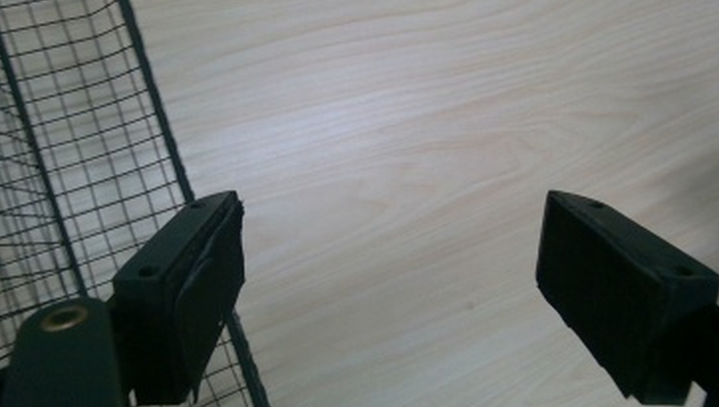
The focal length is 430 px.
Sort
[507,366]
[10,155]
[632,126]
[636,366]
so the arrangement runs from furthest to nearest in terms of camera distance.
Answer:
[632,126] > [507,366] > [10,155] > [636,366]

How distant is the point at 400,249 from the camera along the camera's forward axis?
299 millimetres

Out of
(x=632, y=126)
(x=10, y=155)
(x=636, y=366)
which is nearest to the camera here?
(x=636, y=366)

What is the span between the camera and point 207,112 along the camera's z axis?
27.1cm

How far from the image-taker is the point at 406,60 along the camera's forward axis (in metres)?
0.31

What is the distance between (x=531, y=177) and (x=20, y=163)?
34.0 centimetres

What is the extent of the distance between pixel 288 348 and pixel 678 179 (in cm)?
35.0

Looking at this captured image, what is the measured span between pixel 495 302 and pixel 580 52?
8.61 inches

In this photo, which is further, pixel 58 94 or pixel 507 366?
pixel 507 366

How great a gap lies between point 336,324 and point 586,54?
298 millimetres

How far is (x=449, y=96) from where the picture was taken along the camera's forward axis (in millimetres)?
320

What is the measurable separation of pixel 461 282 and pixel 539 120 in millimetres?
143

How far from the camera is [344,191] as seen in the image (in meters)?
0.29

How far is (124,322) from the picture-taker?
65 mm

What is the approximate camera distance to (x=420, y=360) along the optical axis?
297mm

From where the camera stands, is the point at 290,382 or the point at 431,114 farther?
the point at 431,114

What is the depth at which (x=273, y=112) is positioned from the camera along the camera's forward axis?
11.13 inches

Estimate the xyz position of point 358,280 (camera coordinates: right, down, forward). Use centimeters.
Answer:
(-0.1, 5.1, 28.9)

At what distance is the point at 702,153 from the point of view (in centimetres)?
38.2

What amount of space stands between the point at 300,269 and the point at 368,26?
17.7 cm

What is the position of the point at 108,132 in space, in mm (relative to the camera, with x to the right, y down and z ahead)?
(-153, -44, 256)

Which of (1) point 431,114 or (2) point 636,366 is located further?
(1) point 431,114

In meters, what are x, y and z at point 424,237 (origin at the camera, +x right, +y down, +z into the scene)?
(0.045, 0.024, 0.305)
